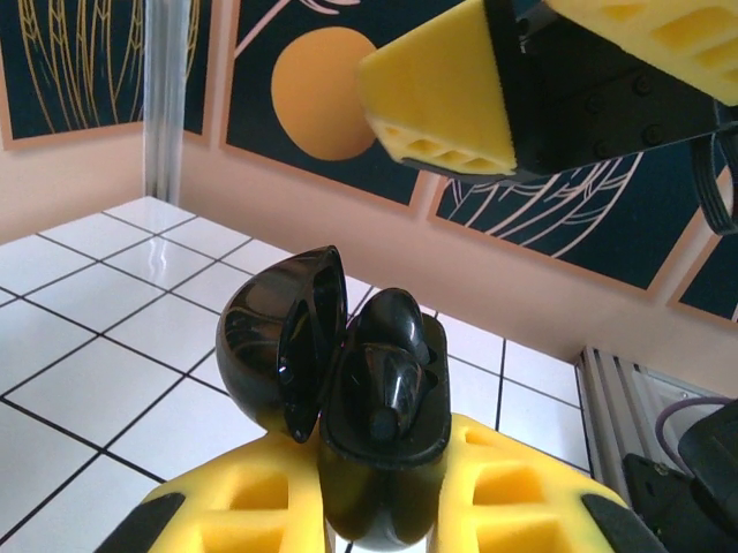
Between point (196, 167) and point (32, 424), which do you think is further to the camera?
point (196, 167)

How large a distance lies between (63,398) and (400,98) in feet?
1.285

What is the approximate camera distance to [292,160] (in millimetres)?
700

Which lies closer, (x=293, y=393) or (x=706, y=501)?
(x=293, y=393)

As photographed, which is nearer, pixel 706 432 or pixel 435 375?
pixel 435 375

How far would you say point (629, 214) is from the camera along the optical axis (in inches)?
23.31

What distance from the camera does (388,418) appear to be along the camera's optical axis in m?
0.063

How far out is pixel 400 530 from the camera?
0.222 feet

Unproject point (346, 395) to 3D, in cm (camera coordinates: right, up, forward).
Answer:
(-0.3, -1.8, 7.1)

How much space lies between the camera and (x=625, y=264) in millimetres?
618

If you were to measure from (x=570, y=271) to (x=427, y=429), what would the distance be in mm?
643

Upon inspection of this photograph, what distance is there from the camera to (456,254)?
2.240 feet

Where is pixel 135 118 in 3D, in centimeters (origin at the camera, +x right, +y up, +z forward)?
(-34.9, 24.3, 68.3)

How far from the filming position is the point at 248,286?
76 mm

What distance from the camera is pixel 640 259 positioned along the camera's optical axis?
610 millimetres

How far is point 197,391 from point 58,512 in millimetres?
138

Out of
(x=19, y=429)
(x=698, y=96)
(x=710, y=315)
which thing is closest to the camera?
(x=698, y=96)

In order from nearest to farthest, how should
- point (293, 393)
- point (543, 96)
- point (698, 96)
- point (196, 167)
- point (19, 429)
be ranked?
point (293, 393), point (698, 96), point (543, 96), point (19, 429), point (196, 167)

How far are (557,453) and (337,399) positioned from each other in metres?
0.472

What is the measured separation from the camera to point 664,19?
0.075 meters

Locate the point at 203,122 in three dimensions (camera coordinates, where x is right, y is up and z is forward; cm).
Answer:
(-25.8, 24.7, 71.7)

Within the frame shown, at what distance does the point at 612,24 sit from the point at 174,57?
0.734 metres

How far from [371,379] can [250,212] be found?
0.724m
